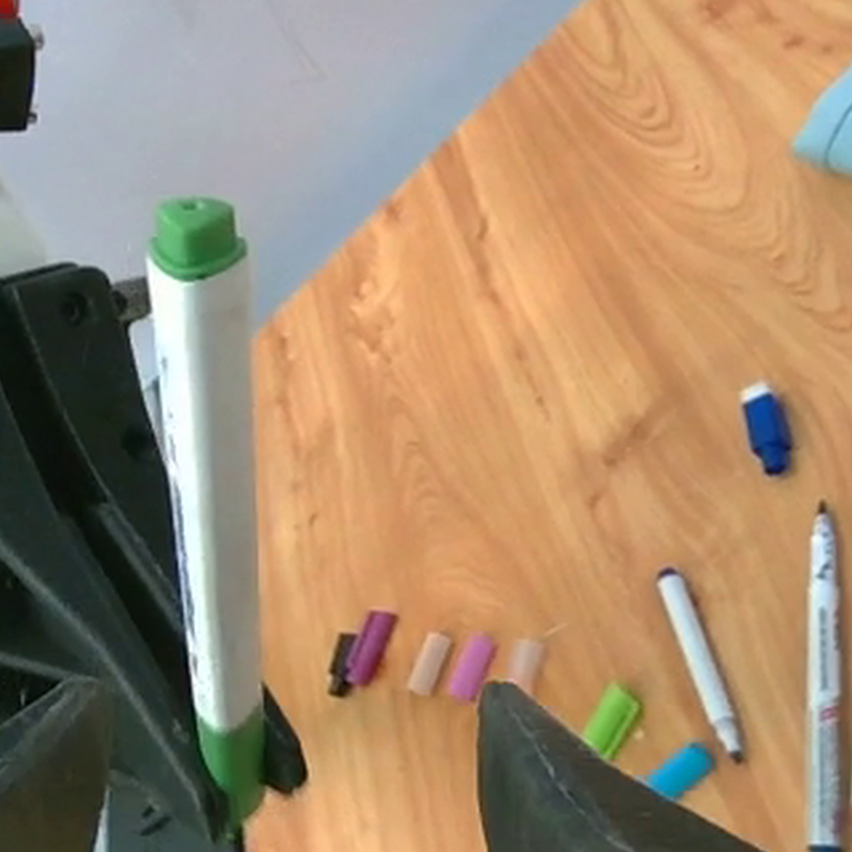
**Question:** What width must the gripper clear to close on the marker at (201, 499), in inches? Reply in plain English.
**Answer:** The width of the marker at (201, 499) is 0.5 in.

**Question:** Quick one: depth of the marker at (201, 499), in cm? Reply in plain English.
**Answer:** The marker at (201, 499) is at a depth of 15.2 cm.

